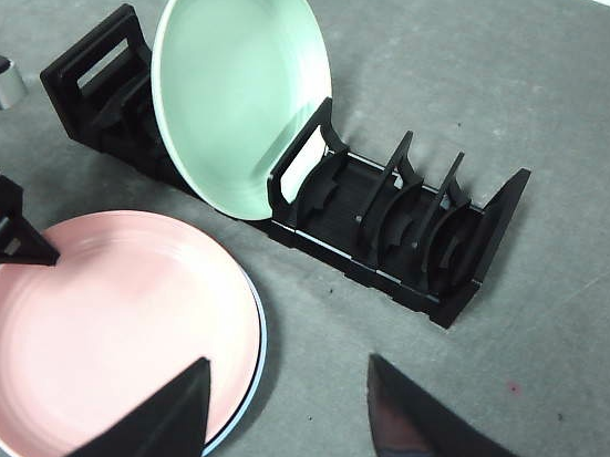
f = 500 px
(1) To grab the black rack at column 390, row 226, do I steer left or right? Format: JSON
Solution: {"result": "right"}
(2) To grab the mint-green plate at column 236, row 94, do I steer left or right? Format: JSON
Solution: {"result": "left"}
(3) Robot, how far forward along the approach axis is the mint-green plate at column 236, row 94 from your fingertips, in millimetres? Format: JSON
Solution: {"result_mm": 334}
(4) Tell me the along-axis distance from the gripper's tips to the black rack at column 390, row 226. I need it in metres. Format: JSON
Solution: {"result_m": 0.313}
